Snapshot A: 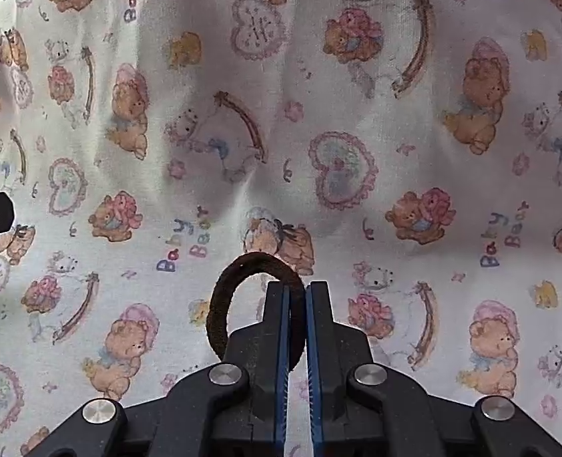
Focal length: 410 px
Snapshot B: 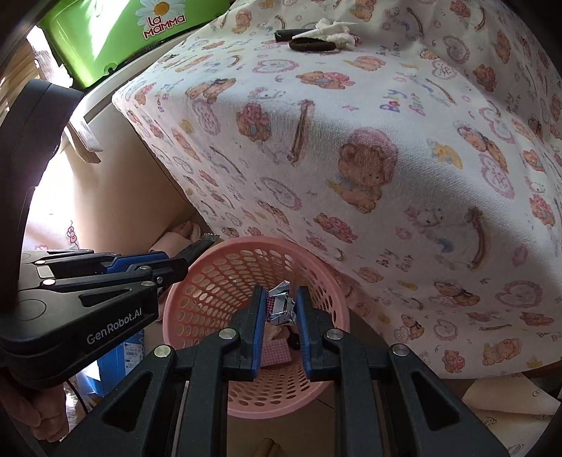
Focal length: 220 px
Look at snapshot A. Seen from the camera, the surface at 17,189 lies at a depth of 23.0cm.
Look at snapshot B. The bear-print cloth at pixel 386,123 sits 7.5cm from the camera.
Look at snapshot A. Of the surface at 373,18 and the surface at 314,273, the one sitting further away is the surface at 314,273.
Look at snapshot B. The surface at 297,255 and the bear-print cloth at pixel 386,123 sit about 22.1cm from each other.
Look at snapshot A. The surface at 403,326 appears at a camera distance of 17.2cm.
